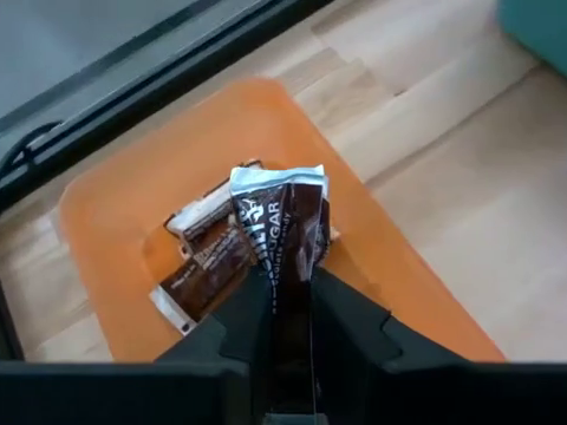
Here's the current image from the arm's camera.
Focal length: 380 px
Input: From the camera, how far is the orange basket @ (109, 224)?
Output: 8 inches
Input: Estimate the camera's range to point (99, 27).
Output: 59 inches
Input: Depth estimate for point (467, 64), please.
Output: 10 inches
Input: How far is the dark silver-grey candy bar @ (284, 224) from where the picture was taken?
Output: 4 inches
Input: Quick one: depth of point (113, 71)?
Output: 50 inches
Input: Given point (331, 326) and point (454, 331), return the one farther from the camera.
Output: point (454, 331)
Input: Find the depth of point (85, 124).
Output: 10 inches
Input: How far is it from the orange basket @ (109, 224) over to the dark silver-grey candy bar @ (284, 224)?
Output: 6 inches
